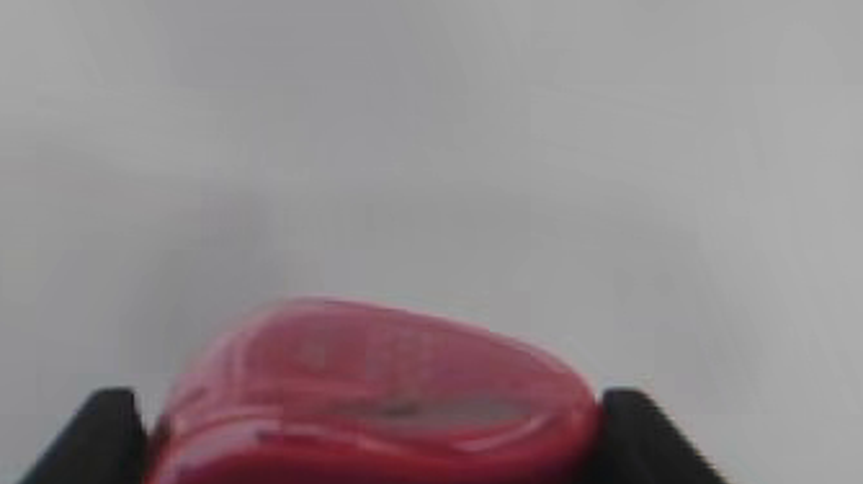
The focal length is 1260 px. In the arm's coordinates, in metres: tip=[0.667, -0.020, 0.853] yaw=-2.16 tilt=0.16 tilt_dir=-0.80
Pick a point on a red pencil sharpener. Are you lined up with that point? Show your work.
Red pencil sharpener: at (361, 472)
Where the gripper would land: (359, 424)
Gap right in the image ~ 0.000 m
Gap up in the image ~ 0.005 m (as if seen from straight overhead; perspective puts the point's pixel below the landing spot)
Image right, in the arm's axes = (cos(yaw), sin(yaw)) = (cos(-2.16), sin(-2.16)) = (-0.556, -0.831)
Image up, in the arm's axes = (-sin(yaw), cos(yaw)) = (0.831, -0.556)
Move = gap right * image right + gap up * image up = 0.000 * (-0.556, -0.831) + 0.005 * (0.831, -0.556) = (0.004, -0.003) m
New position = tip + move = (0.667, -0.020) + (0.004, -0.003) = (0.671, -0.023) m
Distance to move = sqrt(0.004**2 + (-0.003)**2) = 0.005 m
Lined up (within 0.02 m)? 0.005 < 0.02, so yes
